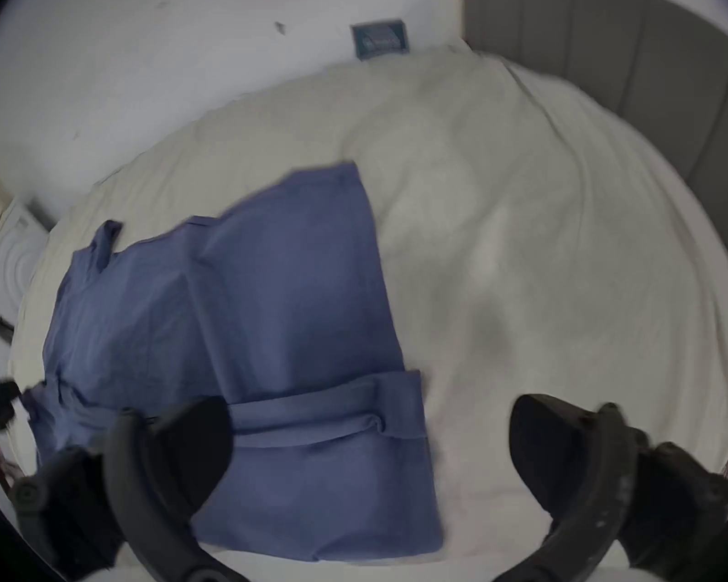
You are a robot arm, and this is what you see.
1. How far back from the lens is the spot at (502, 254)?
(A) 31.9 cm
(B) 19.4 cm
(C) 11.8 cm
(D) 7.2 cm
B
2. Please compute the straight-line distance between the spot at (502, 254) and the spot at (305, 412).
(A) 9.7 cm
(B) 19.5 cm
B
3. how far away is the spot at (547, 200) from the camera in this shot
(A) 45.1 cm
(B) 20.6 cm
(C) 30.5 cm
B
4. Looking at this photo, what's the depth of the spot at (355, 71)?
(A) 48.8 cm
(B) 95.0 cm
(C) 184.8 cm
A
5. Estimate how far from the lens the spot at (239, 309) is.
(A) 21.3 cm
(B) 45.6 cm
A
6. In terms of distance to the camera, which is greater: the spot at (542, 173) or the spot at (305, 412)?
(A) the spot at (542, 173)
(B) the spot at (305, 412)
A
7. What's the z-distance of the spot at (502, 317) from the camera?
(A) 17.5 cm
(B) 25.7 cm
A
